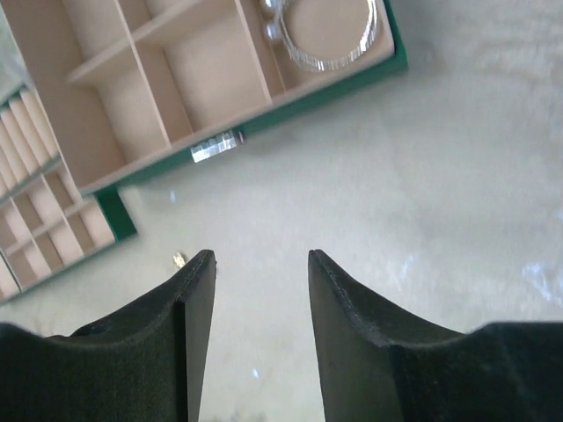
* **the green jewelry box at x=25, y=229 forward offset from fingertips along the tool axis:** 14.9 cm
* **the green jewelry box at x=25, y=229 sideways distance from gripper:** left: 24.1 cm
